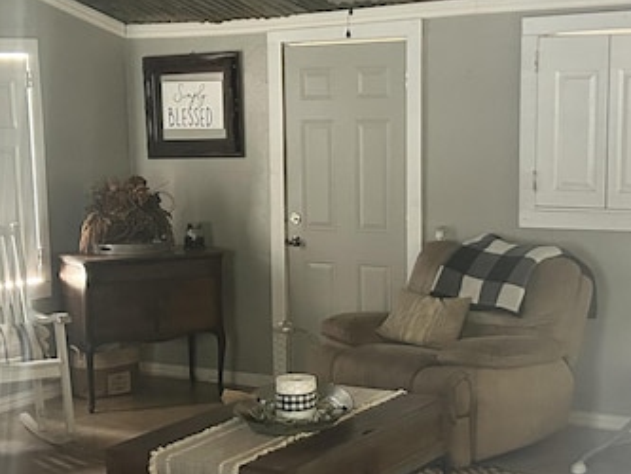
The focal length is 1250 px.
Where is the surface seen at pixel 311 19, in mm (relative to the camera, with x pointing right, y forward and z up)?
(-22, 6626, 1138)

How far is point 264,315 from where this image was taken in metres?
7.01

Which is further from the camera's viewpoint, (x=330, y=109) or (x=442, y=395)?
(x=330, y=109)

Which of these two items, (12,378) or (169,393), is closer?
(12,378)

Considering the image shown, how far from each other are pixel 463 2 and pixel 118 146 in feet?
7.46

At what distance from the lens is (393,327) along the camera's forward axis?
19.3 ft

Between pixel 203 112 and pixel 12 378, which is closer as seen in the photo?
pixel 12 378

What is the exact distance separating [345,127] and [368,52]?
0.41 m

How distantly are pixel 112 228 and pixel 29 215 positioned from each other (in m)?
0.54

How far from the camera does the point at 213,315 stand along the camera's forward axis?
6.83m

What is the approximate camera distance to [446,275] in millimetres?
5936

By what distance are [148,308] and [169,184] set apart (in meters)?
0.97

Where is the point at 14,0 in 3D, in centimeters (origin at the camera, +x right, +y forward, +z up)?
(-159, 658, 124)

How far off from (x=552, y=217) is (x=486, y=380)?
102 cm

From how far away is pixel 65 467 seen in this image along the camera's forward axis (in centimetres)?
550

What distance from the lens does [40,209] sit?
6.83 m

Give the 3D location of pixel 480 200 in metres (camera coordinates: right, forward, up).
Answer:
(0.81, 6.22, 0.18)

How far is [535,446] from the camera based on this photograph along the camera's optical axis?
567 centimetres

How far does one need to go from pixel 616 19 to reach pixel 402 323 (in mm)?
1680

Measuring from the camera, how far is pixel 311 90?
6719 millimetres

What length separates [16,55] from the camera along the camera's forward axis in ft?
21.8
